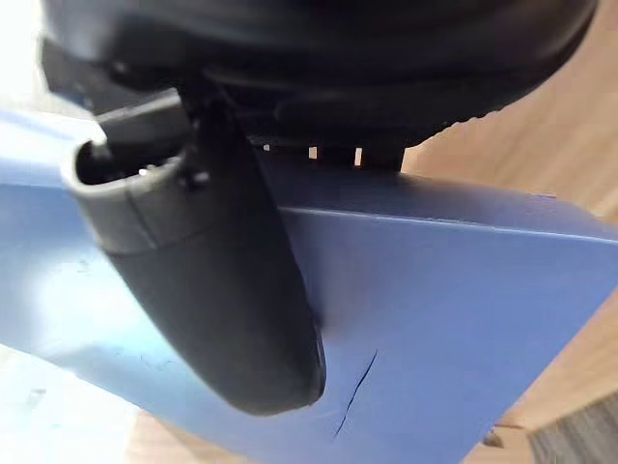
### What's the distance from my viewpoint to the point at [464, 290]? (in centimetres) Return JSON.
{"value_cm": 7.4}

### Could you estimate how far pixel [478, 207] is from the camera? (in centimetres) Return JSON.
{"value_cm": 6.6}

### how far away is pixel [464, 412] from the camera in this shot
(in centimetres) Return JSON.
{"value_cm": 10.9}

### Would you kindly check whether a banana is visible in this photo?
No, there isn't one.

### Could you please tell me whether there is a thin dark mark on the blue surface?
Yes, there is a thin dark line on the blue surface.

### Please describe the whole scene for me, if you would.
This is a close-up view of a smooth blue object with flat faces, with black gripper-like parts in front of it and across the top. Light brown, wood-like surfaces appear in the background, and the left side is brightly lit.

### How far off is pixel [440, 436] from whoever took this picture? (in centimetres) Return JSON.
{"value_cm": 12.1}

